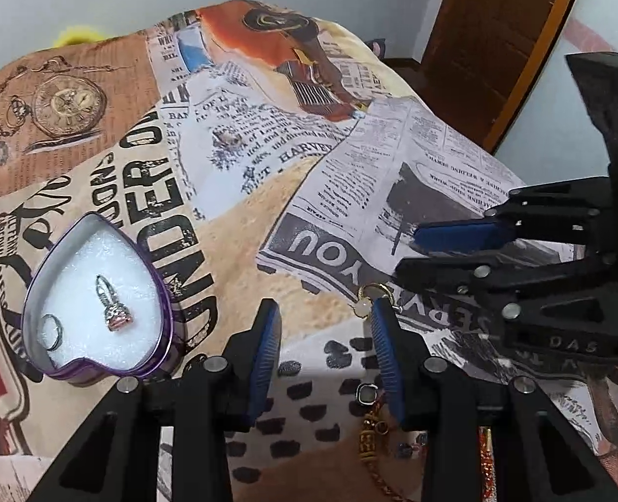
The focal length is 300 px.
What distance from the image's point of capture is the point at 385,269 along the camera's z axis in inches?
6.58

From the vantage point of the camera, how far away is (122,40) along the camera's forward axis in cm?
42.8

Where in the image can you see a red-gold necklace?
(375, 445)

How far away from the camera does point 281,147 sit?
214mm

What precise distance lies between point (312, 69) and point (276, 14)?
206 millimetres

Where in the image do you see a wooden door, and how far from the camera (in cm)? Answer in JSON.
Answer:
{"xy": [498, 13], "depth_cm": 106.8}

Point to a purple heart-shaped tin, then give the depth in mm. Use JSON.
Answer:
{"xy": [99, 298], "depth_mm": 137}

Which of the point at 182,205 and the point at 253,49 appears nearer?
the point at 182,205

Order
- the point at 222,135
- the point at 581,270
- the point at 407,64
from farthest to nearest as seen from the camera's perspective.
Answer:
the point at 407,64 > the point at 222,135 > the point at 581,270

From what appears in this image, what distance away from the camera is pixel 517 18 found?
3.262 feet

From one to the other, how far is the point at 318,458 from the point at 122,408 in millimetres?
79

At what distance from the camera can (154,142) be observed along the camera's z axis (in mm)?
227

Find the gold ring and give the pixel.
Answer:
[375, 295]

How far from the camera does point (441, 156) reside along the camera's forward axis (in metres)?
0.27

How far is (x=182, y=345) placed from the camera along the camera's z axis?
15.4 centimetres

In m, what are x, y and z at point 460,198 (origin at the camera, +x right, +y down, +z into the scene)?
(0.131, -0.044, 0.236)

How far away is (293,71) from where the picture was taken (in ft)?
1.40

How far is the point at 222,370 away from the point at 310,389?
0.181 ft

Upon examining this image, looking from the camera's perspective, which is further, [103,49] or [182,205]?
[103,49]

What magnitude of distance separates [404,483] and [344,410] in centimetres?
4.3

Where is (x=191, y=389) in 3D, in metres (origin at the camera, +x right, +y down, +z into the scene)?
(-0.031, 0.037, 0.070)
